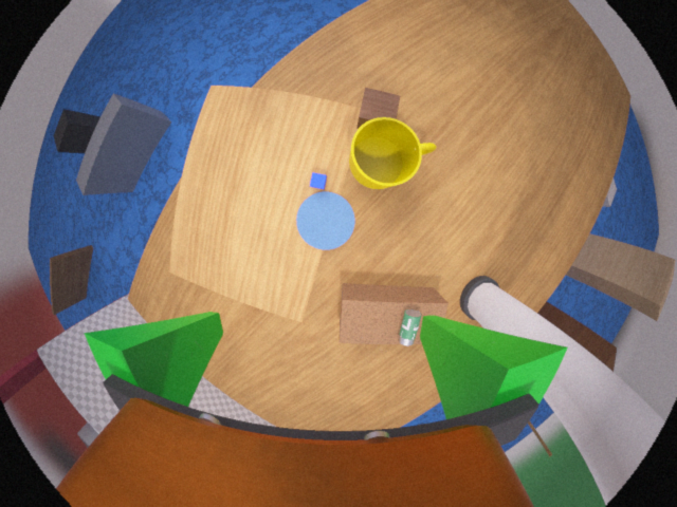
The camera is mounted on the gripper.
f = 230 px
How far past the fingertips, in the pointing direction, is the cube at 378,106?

Approx. 22.6 cm

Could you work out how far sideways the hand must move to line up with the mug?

8.4 cm right

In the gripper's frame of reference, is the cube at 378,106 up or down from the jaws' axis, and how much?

20.2 cm up

